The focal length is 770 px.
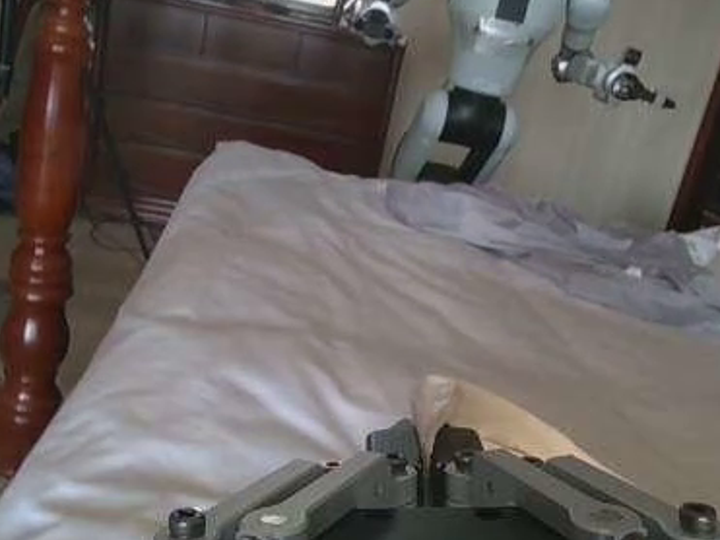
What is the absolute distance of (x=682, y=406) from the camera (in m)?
0.804

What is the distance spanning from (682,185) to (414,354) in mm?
3354

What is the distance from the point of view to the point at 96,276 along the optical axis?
8.032ft

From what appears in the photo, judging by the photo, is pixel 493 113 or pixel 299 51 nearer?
pixel 493 113

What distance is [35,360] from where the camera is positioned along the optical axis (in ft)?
4.036

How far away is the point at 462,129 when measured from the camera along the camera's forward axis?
6.659 feet

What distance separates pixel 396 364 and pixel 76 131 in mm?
692

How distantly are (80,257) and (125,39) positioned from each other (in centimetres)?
85.4

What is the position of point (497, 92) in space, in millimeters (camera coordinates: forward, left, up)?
(2000, -363, 467)

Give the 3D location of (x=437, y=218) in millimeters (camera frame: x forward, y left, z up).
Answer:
(1290, -131, 87)

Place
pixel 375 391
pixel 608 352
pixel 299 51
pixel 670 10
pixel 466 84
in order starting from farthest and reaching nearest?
1. pixel 670 10
2. pixel 299 51
3. pixel 466 84
4. pixel 608 352
5. pixel 375 391

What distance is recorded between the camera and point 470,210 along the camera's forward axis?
127.6cm

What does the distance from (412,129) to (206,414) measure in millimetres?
1641

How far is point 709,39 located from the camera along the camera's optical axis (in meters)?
3.525

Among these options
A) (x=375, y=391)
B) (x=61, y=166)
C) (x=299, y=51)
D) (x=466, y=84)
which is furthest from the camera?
(x=299, y=51)

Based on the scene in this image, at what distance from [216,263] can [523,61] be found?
131.0 cm

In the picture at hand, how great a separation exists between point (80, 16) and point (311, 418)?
2.536ft

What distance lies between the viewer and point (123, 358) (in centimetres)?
67.2

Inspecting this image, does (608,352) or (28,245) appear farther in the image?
(28,245)

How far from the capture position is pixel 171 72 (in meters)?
2.918

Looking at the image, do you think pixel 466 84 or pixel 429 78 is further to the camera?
pixel 429 78

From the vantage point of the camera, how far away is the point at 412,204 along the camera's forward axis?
4.362ft

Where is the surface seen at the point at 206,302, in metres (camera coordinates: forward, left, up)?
(0.799, 0.159, -0.033)
